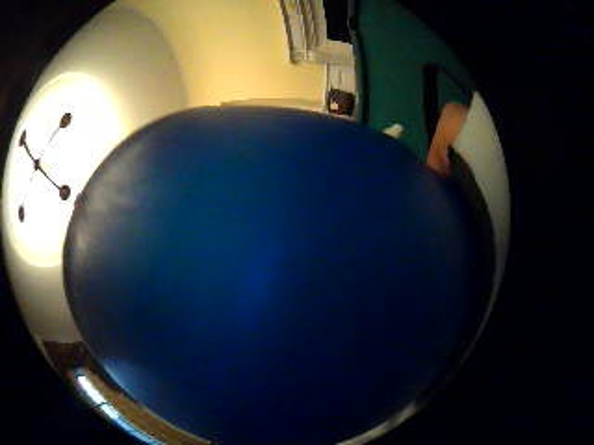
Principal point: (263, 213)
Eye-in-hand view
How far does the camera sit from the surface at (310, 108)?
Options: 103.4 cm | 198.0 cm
198.0 cm

